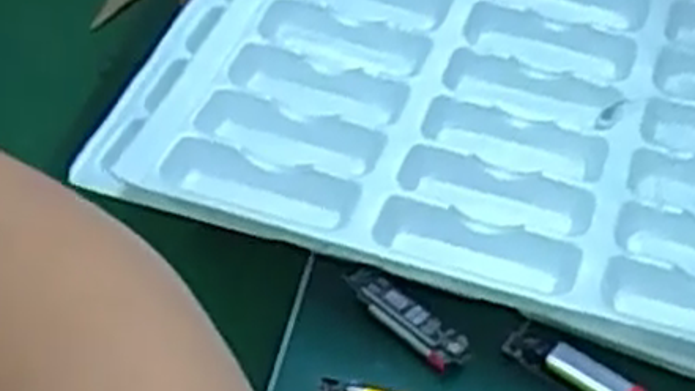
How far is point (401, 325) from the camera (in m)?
0.54
